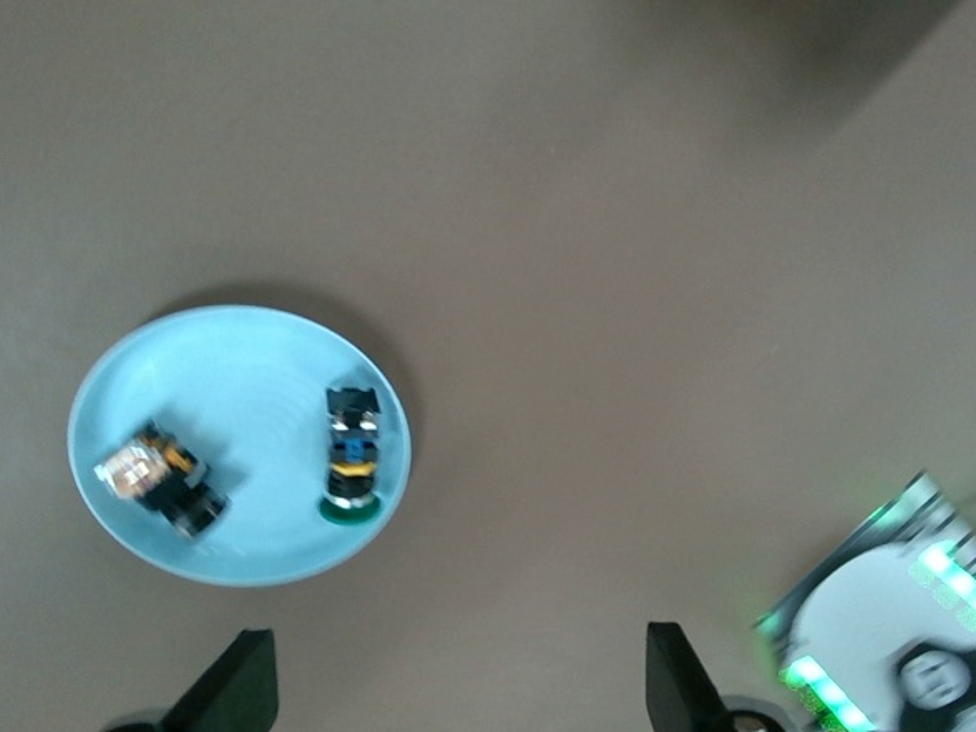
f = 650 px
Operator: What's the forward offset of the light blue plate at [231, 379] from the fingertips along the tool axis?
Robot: Measured along the approach axis, the fingertips are short of the light blue plate at [231, 379] by 21.0 cm.
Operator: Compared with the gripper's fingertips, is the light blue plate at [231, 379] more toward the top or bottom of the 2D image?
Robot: The light blue plate at [231, 379] is nearer the top of the 2D image than the gripper's fingertips.
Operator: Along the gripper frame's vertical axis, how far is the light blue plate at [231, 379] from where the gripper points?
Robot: The up/down move of the end effector in its own frame that lines it up with the light blue plate at [231, 379] is 5.5 cm up.
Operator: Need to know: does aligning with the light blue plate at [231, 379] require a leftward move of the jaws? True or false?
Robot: True
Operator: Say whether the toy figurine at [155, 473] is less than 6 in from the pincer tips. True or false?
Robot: False
